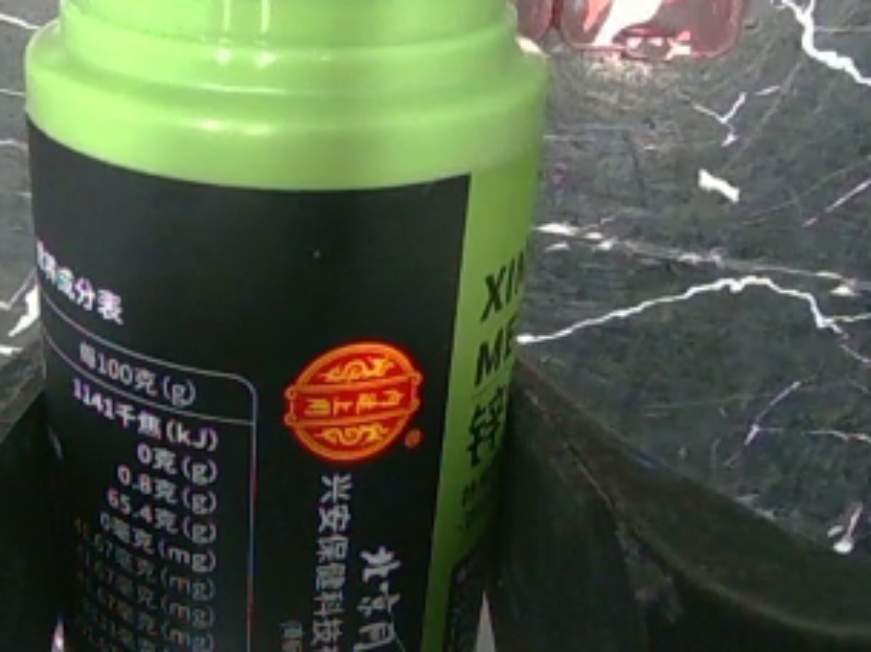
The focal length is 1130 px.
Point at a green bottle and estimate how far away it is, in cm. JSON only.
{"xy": [288, 93], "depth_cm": 8.6}
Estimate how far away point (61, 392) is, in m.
0.11
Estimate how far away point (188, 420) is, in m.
0.10
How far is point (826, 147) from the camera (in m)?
0.20
